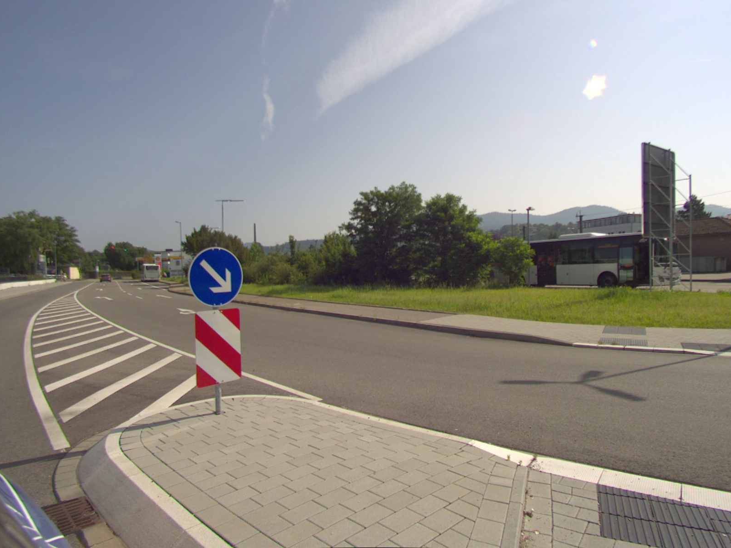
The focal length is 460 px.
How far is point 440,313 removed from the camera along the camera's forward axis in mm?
14774

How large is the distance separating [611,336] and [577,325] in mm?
1710

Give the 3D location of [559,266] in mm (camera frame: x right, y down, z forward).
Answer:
(11568, -429, 26789)

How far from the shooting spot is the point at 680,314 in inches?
470

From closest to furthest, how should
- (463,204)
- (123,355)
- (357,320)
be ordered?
(123,355)
(357,320)
(463,204)

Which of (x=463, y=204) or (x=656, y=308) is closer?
(x=656, y=308)

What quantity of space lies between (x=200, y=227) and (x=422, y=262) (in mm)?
46927

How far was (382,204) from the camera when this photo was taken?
101 ft

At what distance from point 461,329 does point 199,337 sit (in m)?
6.81

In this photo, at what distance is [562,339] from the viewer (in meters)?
9.93

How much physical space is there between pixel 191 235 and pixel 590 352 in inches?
2579

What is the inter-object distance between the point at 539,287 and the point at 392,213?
35.2 feet

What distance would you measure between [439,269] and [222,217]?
4010 centimetres

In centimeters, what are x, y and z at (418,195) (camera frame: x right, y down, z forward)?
(365, -521, 3111)

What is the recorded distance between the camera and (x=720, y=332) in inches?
378

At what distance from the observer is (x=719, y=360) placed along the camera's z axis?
24.1ft

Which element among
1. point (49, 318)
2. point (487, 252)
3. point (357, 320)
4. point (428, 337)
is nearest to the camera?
point (428, 337)

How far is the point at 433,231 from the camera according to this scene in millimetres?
27351

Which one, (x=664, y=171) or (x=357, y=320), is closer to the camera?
(x=357, y=320)

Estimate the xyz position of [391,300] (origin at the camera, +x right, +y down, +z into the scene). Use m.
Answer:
(1.10, 1.05, 18.64)

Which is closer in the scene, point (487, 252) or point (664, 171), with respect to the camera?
point (664, 171)

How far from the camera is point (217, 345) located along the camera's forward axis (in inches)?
402

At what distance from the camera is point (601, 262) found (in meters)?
24.6
